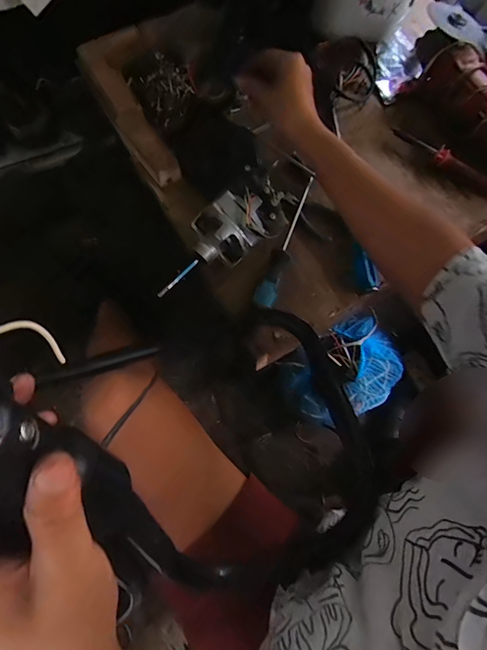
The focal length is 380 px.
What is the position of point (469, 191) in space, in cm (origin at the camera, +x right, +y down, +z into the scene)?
(35.2, -20.8, 59.4)

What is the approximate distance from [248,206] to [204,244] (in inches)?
2.86

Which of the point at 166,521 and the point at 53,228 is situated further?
the point at 53,228

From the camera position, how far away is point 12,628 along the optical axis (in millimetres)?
152

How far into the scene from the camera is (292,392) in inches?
30.67

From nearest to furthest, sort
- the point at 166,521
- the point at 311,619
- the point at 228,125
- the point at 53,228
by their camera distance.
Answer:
the point at 311,619 → the point at 166,521 → the point at 228,125 → the point at 53,228

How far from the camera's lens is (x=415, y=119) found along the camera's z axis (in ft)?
2.080

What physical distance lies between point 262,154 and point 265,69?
0.660 ft

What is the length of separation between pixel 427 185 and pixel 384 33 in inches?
11.59

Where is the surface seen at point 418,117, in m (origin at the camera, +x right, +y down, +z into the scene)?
(0.289, -0.341, 0.628)

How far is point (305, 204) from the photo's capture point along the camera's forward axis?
56.2 cm

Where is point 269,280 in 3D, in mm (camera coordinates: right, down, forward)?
(35, -60, 516)

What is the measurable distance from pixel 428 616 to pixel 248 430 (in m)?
0.568

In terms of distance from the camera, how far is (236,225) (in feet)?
1.551

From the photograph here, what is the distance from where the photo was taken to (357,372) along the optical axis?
0.764m

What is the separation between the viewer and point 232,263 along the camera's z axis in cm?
50.5

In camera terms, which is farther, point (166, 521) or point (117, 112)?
point (117, 112)

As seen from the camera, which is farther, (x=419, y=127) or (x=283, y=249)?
(x=419, y=127)

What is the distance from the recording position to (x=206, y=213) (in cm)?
47.6

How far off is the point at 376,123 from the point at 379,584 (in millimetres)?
621

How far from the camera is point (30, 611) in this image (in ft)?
0.504

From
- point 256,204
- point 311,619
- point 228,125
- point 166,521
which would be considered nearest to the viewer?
point 311,619

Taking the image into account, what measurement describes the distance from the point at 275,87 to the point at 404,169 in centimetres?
27.5
